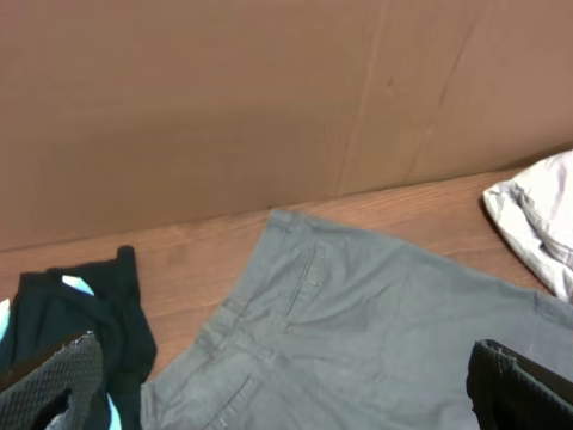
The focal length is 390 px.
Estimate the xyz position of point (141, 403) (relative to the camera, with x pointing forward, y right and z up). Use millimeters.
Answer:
(505, -190, -247)

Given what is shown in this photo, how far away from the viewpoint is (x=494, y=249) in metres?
0.674

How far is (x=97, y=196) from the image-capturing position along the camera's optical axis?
59.3 centimetres

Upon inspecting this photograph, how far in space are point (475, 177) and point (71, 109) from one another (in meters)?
0.703

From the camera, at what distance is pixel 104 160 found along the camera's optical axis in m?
0.534

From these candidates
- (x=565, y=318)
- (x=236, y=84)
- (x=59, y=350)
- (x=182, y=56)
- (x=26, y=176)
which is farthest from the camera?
(x=565, y=318)

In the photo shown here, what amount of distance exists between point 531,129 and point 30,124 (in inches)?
30.97

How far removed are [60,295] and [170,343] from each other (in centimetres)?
18.4

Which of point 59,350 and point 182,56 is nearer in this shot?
point 59,350

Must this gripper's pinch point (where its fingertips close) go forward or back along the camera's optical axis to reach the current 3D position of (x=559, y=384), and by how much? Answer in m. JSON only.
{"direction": "back", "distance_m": 0.026}

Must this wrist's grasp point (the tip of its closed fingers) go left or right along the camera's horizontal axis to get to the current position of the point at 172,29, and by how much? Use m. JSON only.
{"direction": "left", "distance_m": 0.117}

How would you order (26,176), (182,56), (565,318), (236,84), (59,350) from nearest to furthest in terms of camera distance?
(59,350) < (182,56) < (236,84) < (26,176) < (565,318)

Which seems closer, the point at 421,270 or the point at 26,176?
the point at 26,176

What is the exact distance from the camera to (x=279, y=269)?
0.648m

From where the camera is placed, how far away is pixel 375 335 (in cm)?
58.7

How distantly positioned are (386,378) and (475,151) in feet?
1.435

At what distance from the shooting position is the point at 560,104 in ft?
2.150

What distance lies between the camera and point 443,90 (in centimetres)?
56.4

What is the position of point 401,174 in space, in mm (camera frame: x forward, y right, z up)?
(724, 215, 75)

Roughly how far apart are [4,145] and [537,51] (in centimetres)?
72.7

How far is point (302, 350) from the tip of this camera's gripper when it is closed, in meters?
0.507

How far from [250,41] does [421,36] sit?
21.5 centimetres

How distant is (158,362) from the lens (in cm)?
56.3

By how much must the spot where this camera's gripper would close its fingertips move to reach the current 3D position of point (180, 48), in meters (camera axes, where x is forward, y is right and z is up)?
(0.325, -0.114, 0.215)

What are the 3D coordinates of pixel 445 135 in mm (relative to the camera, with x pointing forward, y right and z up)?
(655, 270, 134)

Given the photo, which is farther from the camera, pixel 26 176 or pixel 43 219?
pixel 43 219

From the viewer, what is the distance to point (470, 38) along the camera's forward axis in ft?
1.635
